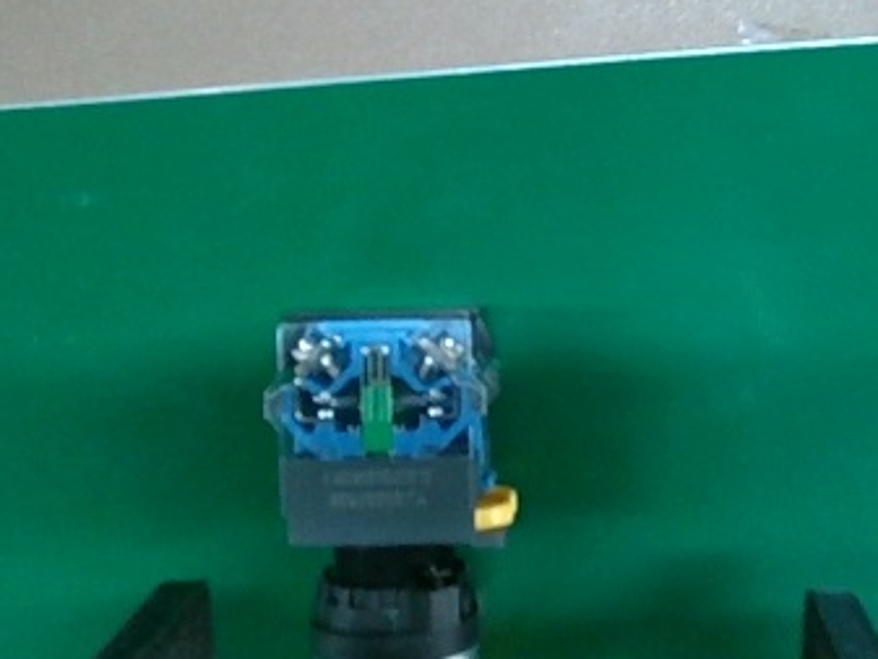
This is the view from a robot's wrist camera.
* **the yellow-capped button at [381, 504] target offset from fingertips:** Left: 0.022 metres, then up: 0.017 metres, then forward: 0.005 metres
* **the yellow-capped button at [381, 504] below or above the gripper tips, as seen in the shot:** Above
